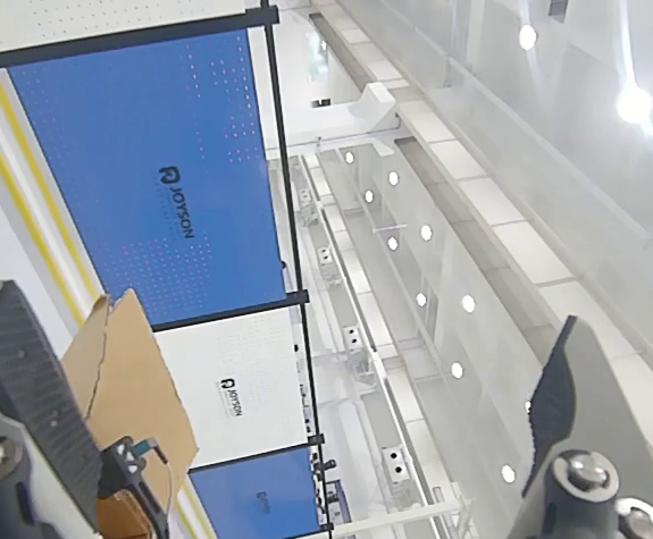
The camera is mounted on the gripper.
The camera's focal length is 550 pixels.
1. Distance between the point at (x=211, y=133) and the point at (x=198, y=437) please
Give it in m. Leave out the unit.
2.2
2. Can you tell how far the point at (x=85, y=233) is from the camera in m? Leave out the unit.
2.5
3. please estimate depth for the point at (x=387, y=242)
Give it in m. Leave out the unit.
11.4
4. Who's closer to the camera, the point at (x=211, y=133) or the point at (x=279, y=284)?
point at (x=211, y=133)
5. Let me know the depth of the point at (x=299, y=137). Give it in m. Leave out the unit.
11.7
